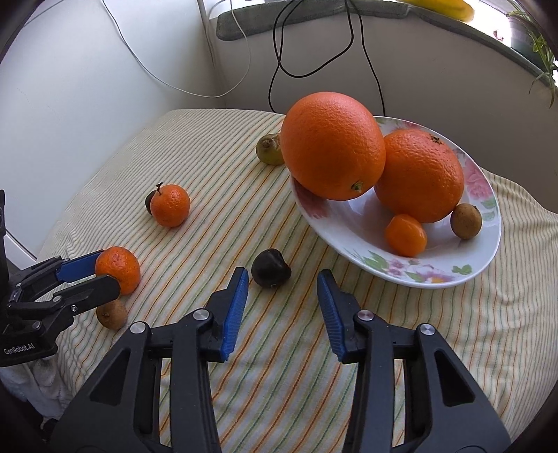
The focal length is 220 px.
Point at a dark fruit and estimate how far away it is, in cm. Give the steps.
Position in the image: (271, 268)
Endpoints: (259, 253), (279, 286)
Size in pixels = sqrt((279 - 259)^2 + (286 - 253)^2) = 39 px
Real size ≈ 2.4 cm
Depth = focal length * real size / size in pixels = 220 * 2.4 / 39 = 13.5 cm
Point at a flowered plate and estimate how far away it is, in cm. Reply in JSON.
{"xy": [436, 278], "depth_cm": 8.9}
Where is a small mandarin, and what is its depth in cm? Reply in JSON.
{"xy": [406, 235], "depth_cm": 11.2}
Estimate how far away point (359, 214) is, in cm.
15.1
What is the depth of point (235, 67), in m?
0.420
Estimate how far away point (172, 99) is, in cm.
39.1
